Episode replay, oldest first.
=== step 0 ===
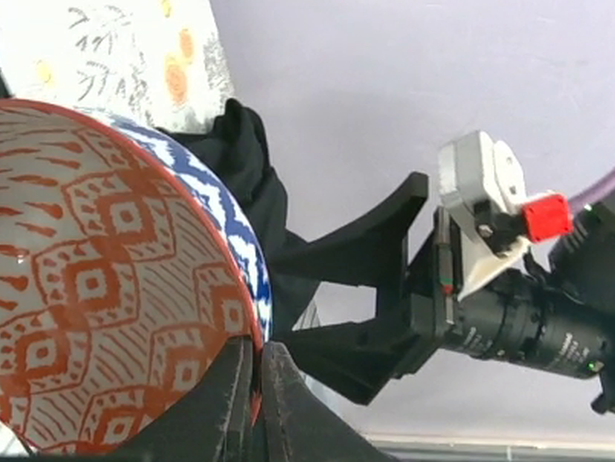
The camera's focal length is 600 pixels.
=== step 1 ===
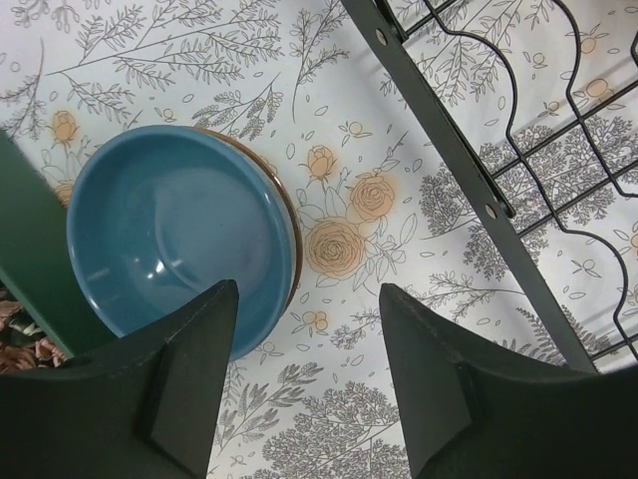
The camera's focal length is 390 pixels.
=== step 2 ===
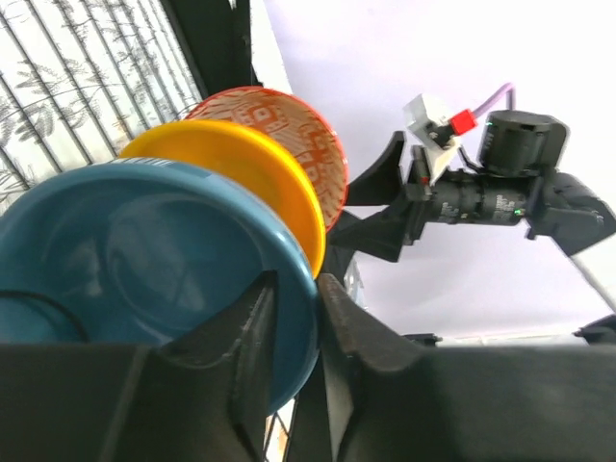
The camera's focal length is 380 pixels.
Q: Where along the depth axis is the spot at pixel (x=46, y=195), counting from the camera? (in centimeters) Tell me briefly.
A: Roughly 11.7 centimeters from the viewpoint.
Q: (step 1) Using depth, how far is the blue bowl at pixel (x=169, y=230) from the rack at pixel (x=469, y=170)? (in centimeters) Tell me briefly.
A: The distance is about 15.5 centimeters.
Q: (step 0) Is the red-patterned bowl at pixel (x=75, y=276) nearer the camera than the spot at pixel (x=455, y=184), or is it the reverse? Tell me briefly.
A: The red-patterned bowl at pixel (x=75, y=276), by the look of it.
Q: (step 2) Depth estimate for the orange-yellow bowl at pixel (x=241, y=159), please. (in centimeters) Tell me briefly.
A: It's 17.2 centimeters away.
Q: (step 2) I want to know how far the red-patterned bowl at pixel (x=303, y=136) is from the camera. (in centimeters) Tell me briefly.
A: Its depth is about 26.1 centimeters.
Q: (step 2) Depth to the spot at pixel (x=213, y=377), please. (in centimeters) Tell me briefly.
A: About 4.8 centimeters.
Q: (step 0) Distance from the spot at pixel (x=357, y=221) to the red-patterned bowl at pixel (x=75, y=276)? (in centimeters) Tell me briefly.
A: Estimated: 23.9 centimeters.
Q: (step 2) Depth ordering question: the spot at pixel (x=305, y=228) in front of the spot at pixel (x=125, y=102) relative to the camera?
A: yes
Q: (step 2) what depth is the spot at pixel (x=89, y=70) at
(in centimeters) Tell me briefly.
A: Roughly 21.5 centimeters from the viewpoint.
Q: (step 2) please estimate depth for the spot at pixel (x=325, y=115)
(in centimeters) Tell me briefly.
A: About 67.8 centimeters.
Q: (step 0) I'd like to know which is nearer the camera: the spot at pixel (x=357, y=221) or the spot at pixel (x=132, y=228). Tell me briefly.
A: It's the spot at pixel (x=132, y=228).
